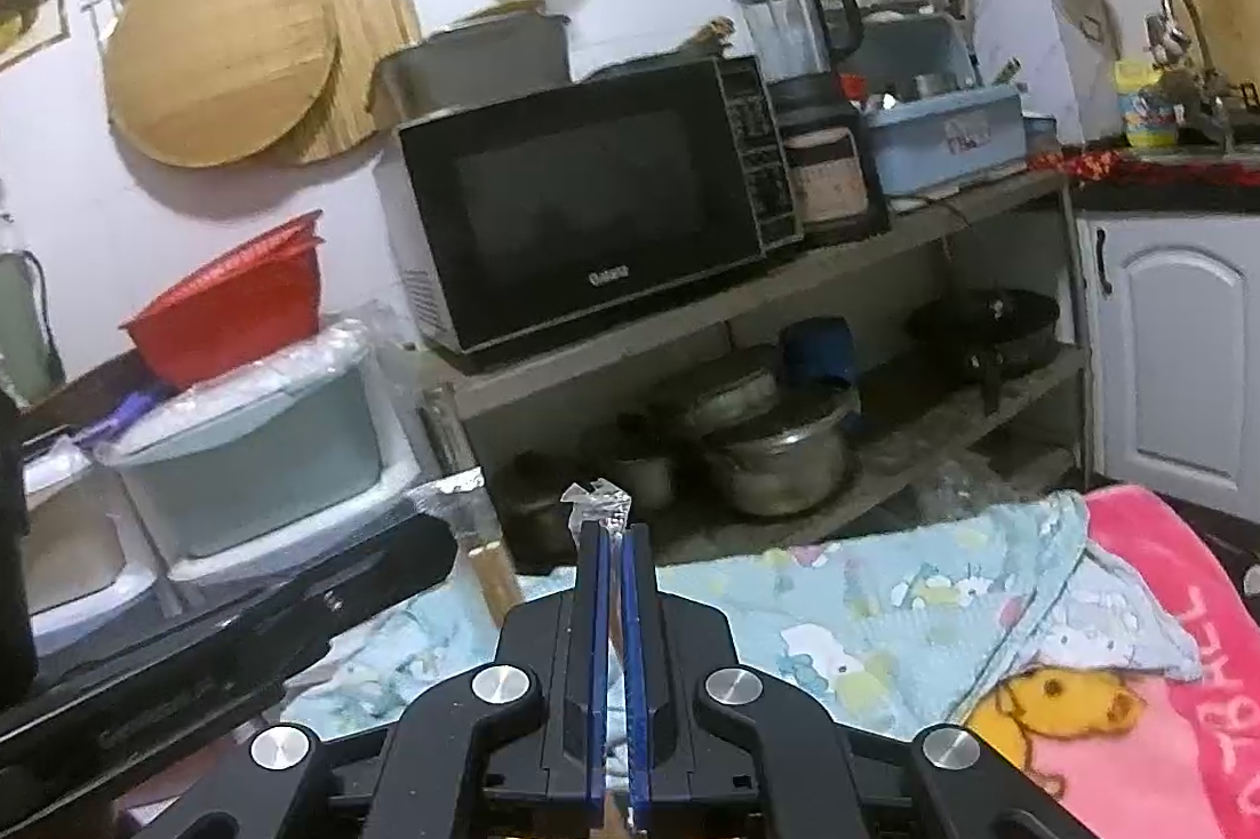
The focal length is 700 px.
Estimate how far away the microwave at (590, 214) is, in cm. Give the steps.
Physical size ≈ 26.1 cm
Edge pixels: (559, 87), (615, 310)
Size in pixels = sqrt((615 - 559)^2 + (310 - 87)^2) = 230 px
Distance = focal length * physical size / size in pixels = 700 * 26.1 / 230 = 79.4 cm
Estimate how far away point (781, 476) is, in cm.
93.8
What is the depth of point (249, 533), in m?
0.72
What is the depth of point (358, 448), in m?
0.77
